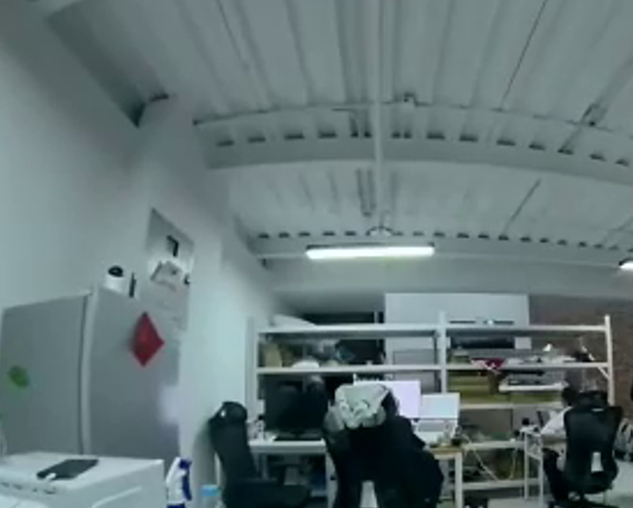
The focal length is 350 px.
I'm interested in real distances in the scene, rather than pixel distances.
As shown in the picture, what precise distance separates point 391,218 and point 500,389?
206.4 centimetres

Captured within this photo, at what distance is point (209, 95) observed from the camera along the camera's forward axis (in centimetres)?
228.2

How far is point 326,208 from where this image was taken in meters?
3.48

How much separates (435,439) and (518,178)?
87.79 inches

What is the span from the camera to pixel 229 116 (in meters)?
2.44

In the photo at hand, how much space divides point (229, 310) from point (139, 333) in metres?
2.03

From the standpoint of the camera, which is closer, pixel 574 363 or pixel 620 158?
pixel 620 158

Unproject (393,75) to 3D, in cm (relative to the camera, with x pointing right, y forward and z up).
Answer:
(38.3, 201.0, 104.0)

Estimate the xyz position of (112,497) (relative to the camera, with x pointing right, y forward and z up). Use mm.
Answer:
(-426, 548, -414)

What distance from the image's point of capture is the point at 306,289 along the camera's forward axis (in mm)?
4247

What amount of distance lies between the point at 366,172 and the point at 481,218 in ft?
4.25

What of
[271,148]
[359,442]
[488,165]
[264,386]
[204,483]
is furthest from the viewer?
[264,386]

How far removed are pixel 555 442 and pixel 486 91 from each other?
2616mm

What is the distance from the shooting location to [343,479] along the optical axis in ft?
5.42

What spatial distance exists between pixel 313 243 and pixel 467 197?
5.653 feet

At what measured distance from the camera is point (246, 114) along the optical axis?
94.95 inches

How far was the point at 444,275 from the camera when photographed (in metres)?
3.96

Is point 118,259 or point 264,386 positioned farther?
point 264,386

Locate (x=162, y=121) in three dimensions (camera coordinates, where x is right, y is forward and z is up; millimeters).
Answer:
(-907, 2170, 802)

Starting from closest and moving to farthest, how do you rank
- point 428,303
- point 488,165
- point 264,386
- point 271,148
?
point 488,165, point 271,148, point 264,386, point 428,303

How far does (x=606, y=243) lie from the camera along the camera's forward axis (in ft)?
10.57

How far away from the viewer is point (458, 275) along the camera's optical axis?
393.1 cm
